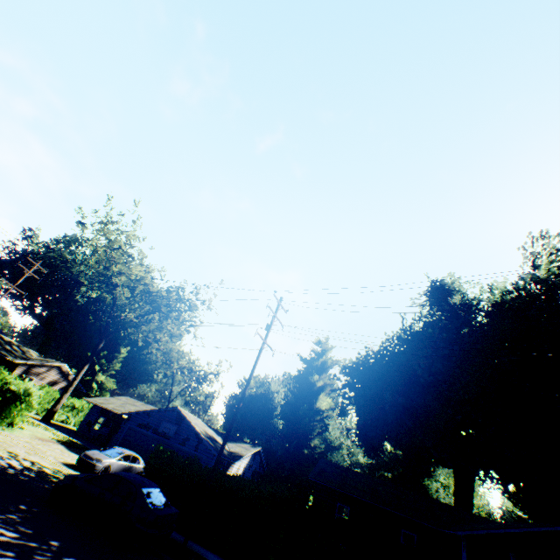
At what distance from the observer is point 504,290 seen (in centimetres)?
2783

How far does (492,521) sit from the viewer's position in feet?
79.8

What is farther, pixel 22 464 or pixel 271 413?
pixel 271 413

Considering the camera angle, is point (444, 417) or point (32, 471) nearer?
point (32, 471)

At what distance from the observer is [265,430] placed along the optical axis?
2192 inches

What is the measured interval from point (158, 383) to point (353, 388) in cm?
5858

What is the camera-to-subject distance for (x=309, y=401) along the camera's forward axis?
4259cm

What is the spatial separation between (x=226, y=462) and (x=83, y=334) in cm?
4945

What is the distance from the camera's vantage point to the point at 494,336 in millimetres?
24188

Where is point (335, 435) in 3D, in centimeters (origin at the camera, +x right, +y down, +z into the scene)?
(1303, 3644, 6569)

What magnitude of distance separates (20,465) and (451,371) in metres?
28.7

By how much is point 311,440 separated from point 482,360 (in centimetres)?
2684

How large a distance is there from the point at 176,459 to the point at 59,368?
3964 centimetres

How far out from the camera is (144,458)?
24828 mm

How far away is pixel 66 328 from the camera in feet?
237

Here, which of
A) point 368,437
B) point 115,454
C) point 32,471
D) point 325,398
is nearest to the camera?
point 32,471

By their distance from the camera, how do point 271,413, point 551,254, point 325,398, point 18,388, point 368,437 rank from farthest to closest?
point 271,413 → point 325,398 → point 368,437 → point 551,254 → point 18,388

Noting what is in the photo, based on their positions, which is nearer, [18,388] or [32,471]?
[32,471]

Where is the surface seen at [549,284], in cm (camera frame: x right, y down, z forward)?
(2366, 42, 2462)

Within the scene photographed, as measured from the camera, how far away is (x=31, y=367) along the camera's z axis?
39.1m

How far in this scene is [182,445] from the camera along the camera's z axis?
24.8m

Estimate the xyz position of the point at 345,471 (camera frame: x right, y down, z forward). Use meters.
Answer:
(6.48, 19.01, 27.84)

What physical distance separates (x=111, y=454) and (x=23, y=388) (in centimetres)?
864
